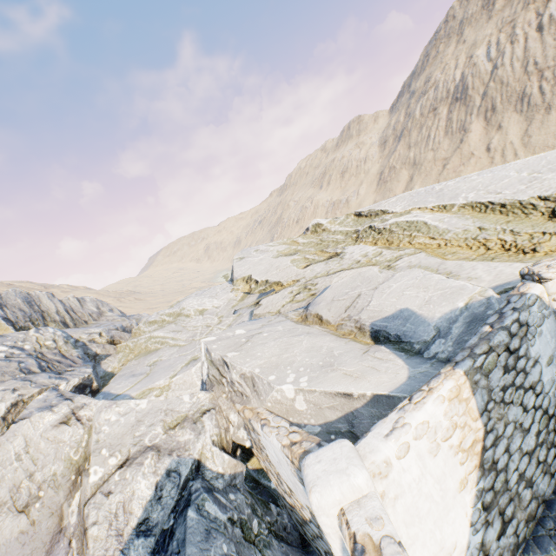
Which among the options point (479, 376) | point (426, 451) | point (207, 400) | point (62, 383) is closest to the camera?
point (426, 451)

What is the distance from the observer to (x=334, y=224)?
598 inches

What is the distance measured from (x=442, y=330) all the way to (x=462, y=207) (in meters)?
7.31

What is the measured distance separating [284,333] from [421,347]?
3177mm

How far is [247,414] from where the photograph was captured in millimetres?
5777

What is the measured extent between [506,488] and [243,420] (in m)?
4.65

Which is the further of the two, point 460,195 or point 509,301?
point 460,195

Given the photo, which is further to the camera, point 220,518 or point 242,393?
point 242,393

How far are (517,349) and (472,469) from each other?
2.21 metres

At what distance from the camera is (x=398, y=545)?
2438 millimetres

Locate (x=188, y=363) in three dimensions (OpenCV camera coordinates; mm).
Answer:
(-3116, 2994, 9727)

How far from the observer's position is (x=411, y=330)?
6.19 m

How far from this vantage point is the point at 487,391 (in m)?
4.38

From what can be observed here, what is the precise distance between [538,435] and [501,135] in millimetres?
45451

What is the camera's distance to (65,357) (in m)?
13.0

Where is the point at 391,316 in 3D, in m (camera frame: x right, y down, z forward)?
(2.71, 0.92, 6.64)

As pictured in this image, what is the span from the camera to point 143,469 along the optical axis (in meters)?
5.43

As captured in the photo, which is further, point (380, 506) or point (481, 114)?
point (481, 114)

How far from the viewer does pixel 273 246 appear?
16234 mm

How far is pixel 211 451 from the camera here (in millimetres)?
5680

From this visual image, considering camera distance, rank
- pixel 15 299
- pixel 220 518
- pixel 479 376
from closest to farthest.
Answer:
pixel 479 376, pixel 220 518, pixel 15 299

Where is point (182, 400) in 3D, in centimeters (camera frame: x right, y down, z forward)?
(-229, 292, 664)

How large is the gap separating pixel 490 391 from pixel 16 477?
370 inches
